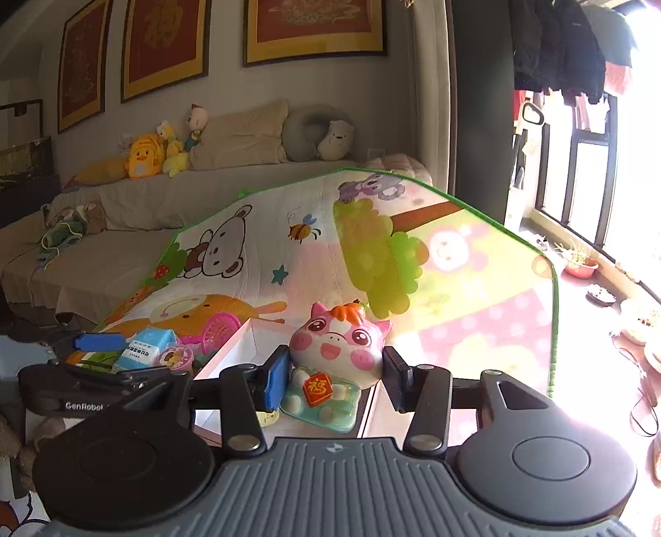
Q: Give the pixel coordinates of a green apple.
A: I can't answer that: there isn't a green apple in the photo.
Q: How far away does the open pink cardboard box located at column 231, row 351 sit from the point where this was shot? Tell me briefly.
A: It's 0.393 meters away.
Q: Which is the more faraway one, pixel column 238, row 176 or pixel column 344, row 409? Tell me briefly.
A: Looks like pixel column 238, row 176.
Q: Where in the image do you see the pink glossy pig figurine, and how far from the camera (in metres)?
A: column 337, row 355, 0.128 meters
